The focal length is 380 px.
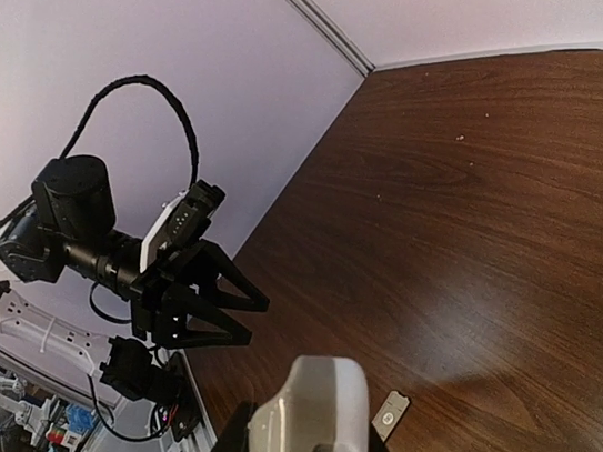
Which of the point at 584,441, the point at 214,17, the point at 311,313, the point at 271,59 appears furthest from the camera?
the point at 271,59

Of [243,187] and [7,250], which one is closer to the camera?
[7,250]

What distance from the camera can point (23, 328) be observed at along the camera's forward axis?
0.435 metres

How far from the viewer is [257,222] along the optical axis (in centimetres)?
81.0

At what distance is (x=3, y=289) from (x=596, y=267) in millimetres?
722

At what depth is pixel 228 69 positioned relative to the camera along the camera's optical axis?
70.4 cm

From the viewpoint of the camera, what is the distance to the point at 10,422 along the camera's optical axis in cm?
227.1

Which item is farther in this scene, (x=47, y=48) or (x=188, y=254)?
(x=47, y=48)

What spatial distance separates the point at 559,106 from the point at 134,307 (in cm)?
49.0

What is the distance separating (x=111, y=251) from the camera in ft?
1.028

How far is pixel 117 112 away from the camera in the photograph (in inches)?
24.81

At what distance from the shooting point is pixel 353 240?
508mm

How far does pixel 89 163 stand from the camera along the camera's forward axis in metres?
0.288

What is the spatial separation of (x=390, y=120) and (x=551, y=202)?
349 mm

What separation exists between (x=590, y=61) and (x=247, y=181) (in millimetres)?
652

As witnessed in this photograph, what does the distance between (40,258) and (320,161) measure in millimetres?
524

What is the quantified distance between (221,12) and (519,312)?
0.726 meters

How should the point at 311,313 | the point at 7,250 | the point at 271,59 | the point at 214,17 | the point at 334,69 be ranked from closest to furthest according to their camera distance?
the point at 7,250 → the point at 311,313 → the point at 214,17 → the point at 271,59 → the point at 334,69

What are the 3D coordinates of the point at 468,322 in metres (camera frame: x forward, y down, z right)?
(0.316, 0.089, 0.153)

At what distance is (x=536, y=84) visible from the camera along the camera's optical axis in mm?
397

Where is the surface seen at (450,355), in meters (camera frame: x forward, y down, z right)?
(0.311, 0.118, 0.135)

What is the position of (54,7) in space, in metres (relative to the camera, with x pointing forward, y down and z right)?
(0.522, -0.413, -0.466)

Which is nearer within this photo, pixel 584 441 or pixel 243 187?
pixel 584 441
